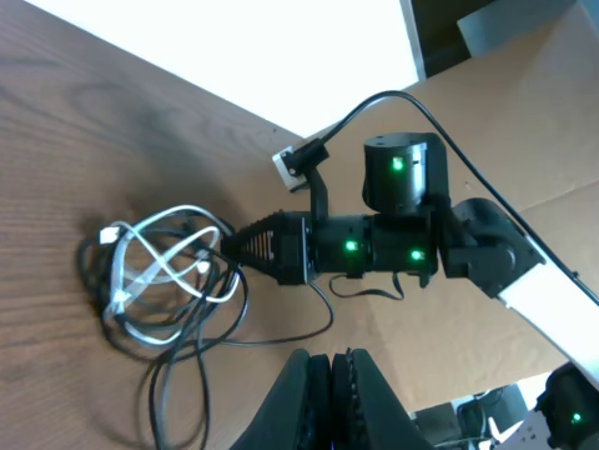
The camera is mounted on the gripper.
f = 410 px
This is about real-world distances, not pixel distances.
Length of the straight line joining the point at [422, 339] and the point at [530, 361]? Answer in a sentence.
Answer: My estimate is 28.2 cm.
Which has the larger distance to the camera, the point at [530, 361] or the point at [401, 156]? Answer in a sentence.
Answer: The point at [530, 361] is the farther one.
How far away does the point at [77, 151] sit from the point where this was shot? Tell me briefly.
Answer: Estimated at 41.7 cm.
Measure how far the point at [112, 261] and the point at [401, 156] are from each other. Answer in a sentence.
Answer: They're about 27.6 cm apart.
